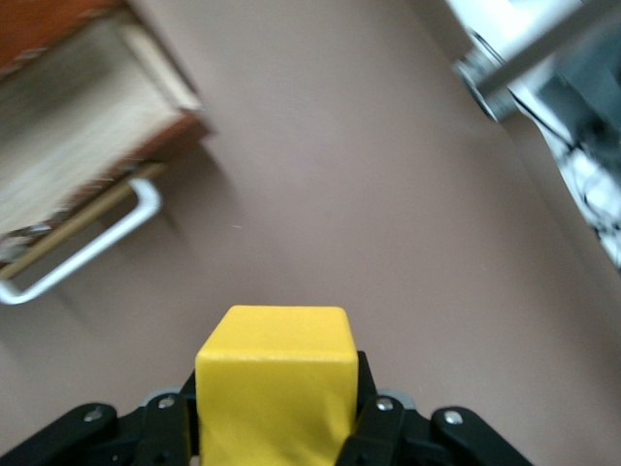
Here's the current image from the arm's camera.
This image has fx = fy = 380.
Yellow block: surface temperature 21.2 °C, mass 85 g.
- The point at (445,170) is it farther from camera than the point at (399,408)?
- yes
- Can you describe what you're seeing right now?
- A yellow block sits between black gripper fingers above a plain brownish surface, with an open wooden drawer with a white handle at the upper left and a metal bar and dark cables at the upper right.
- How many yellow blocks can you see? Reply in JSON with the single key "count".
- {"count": 1}
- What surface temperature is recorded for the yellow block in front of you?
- 21.2 °C
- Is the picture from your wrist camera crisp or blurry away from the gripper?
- Blurry, as if from motion
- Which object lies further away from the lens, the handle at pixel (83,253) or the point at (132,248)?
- the point at (132,248)
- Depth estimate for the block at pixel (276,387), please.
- 114 mm
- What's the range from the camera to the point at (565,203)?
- 518 mm
